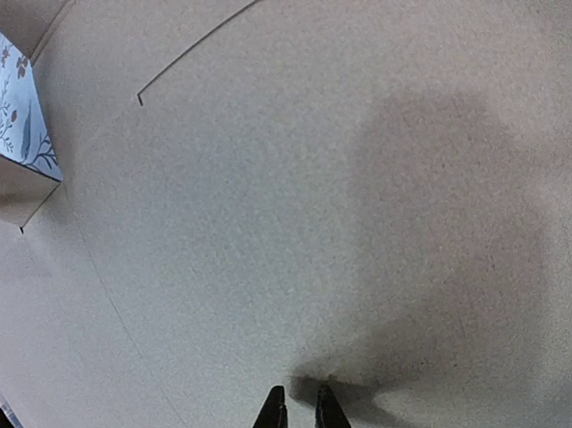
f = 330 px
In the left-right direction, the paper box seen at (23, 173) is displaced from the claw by 12 centimetres left.
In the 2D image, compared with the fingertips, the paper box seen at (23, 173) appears higher.
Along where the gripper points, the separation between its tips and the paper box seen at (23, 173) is 4 centimetres.
